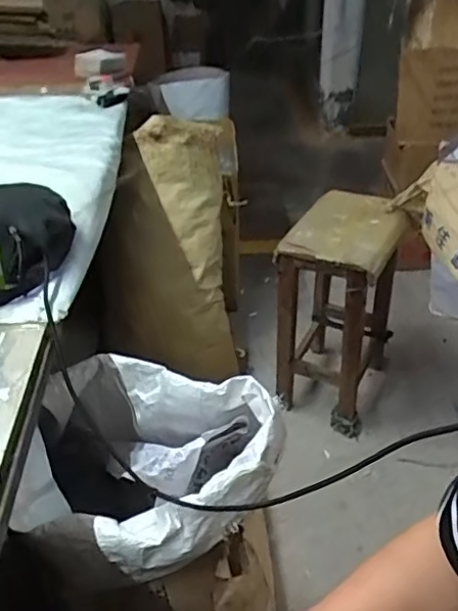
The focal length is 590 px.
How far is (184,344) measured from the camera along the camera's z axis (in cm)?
165.4

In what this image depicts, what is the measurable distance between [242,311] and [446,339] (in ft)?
2.439

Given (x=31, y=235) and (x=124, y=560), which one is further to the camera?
(x=31, y=235)

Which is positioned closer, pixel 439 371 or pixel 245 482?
pixel 245 482

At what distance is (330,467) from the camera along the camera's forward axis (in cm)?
152.7

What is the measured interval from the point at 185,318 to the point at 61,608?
103.4cm

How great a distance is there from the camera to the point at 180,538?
0.584 m

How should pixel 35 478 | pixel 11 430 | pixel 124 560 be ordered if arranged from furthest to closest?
pixel 35 478, pixel 124 560, pixel 11 430

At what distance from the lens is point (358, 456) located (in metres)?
1.555

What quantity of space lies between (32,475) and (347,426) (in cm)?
106.2

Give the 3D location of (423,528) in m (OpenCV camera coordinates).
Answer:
(0.140, 0.160, 0.413)

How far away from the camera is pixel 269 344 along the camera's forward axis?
6.392ft

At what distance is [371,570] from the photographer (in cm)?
39.6

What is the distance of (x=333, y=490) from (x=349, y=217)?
2.242 feet

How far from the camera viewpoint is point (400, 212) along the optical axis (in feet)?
4.981

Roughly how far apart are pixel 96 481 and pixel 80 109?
110.5cm

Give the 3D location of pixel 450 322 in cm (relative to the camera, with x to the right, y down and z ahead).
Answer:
(77.1, 6.0, 204.5)

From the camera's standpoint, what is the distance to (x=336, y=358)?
1.892 m

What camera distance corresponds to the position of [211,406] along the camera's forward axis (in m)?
0.701

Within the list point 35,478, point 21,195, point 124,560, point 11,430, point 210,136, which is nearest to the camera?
point 11,430

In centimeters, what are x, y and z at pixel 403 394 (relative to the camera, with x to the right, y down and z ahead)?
(54.5, 28.0, 182.4)

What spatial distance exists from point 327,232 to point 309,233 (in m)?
0.049

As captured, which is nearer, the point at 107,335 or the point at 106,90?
the point at 107,335
